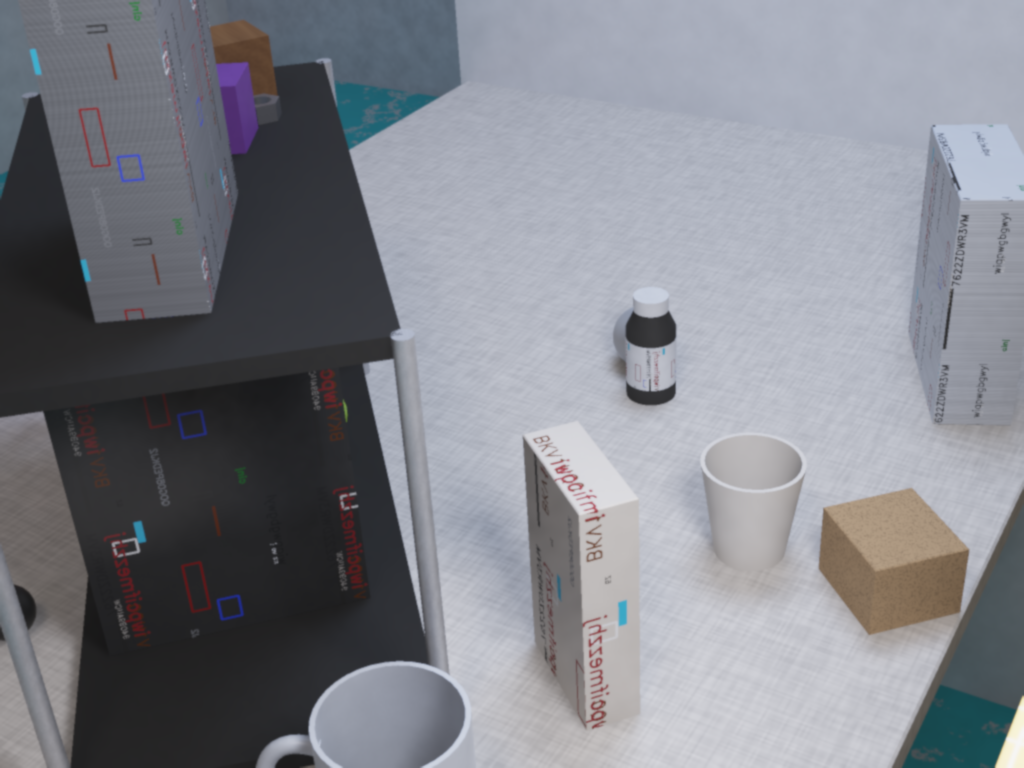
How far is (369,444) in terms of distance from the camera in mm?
1139

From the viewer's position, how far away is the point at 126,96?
682mm

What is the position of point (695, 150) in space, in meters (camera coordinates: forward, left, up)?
(1.680, -0.225, 0.286)

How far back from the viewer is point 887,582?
91.0cm

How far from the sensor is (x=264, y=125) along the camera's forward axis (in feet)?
3.260

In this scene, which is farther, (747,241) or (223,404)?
(747,241)

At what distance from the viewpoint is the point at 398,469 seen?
44.48 inches

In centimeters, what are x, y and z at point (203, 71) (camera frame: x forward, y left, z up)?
(79.3, 17.8, 18.0)

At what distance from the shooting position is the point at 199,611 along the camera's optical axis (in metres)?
0.935

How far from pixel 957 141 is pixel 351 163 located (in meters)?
0.524

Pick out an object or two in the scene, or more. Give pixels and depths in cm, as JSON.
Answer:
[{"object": "box", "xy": [584, 572], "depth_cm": 80.3}]

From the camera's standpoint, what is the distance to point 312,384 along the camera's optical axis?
0.872m

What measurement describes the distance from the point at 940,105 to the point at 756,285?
1.368 feet

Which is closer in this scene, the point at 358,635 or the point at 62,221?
the point at 62,221

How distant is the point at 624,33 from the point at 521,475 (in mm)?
861

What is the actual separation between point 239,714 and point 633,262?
2.336 ft

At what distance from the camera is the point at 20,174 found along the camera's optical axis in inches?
36.92

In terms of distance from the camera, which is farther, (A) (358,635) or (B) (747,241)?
(B) (747,241)
